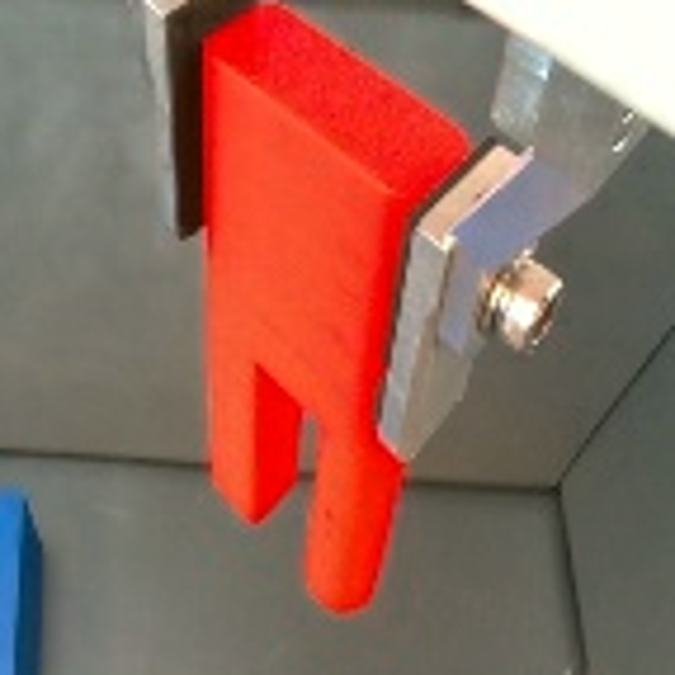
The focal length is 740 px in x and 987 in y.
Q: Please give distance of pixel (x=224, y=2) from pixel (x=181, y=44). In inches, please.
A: 0.4 in
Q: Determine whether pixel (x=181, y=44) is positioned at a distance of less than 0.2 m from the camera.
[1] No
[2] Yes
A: [2] Yes
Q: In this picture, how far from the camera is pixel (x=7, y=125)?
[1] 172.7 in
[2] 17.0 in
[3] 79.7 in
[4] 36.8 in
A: [2] 17.0 in
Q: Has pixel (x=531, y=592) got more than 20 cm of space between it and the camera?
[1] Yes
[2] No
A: [1] Yes
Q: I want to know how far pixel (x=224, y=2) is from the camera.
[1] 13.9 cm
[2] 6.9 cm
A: [1] 13.9 cm
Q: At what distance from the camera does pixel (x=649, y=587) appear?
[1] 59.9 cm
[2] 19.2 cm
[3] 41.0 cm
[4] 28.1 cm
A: [3] 41.0 cm
